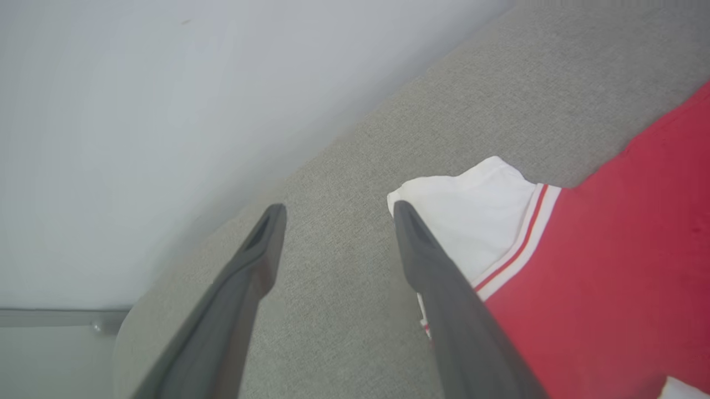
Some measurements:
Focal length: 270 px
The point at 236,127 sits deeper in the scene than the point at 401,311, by 19.6 centimetres.
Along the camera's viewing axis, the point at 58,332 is 46.7 centimetres out.
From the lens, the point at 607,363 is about 18.2 centimetres away.
